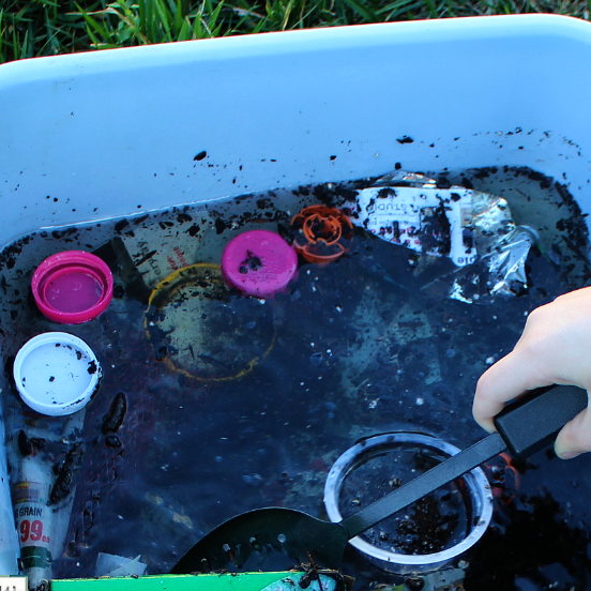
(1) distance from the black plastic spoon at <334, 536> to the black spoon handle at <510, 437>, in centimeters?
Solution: A string stretched from the black plastic spoon at <334, 536> to the black spoon handle at <510, 437> would measure 9.1cm.
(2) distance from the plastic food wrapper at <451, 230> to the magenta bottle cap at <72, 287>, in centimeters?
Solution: A string stretched from the plastic food wrapper at <451, 230> to the magenta bottle cap at <72, 287> would measure 18.6cm.
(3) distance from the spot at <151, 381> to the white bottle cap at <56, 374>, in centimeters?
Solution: A string stretched from the spot at <151, 381> to the white bottle cap at <56, 374> would measure 4.2cm.
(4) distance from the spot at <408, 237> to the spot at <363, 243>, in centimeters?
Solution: A string stretched from the spot at <408, 237> to the spot at <363, 243> would measure 2.3cm.
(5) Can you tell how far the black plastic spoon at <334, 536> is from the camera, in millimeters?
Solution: The black plastic spoon at <334, 536> is at a depth of 396mm.
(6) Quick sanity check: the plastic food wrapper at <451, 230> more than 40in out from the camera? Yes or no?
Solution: no
